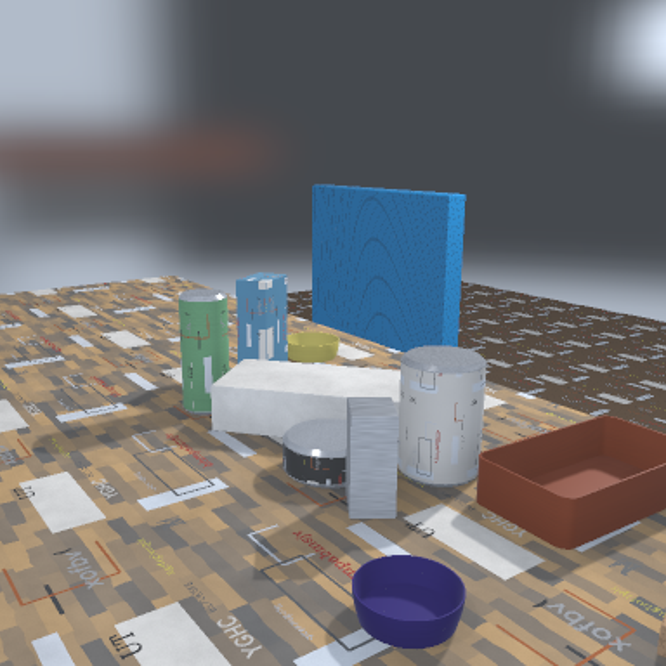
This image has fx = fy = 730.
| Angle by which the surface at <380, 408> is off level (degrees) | 1° |
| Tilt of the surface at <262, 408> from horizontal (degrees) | 90° |
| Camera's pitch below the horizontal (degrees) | 14° |
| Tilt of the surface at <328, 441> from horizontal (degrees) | 0° |
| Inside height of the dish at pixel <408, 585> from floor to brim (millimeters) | 19 millimetres |
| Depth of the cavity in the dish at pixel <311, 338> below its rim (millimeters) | 22 millimetres |
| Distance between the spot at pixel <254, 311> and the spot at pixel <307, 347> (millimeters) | 131 millimetres |
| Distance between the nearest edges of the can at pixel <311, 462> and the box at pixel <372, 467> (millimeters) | 7 millimetres |
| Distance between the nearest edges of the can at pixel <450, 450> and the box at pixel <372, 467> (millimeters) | 30 millimetres |
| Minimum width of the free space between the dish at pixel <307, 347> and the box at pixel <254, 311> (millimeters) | 47 millimetres |
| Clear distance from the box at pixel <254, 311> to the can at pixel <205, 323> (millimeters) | 72 millimetres |
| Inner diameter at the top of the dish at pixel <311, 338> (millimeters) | 75 millimetres |
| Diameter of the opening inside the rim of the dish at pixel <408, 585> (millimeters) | 69 millimetres |
